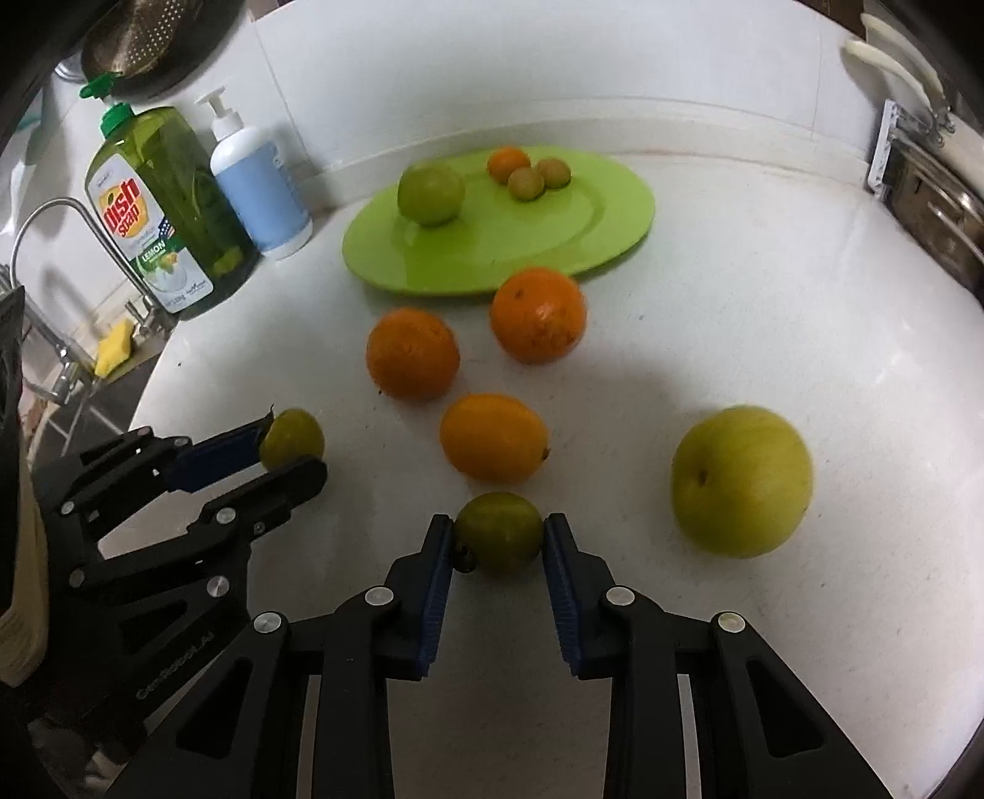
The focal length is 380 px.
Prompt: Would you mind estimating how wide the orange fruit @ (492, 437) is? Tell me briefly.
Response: Maybe 0.038 m.

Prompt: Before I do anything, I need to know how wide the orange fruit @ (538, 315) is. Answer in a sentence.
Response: My estimate is 0.041 m.

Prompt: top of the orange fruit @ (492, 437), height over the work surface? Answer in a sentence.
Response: It reaches 0.029 m.

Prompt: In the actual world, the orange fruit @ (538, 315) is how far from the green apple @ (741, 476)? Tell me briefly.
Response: About 0.096 m, straight-line.

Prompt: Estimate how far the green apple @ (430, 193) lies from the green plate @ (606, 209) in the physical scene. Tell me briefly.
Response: About 0.118 m, straight-line.

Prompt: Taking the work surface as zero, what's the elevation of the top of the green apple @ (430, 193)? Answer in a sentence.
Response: Its top is 0.050 m up.

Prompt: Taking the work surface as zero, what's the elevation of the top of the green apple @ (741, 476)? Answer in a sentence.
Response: It reaches 0.046 m.

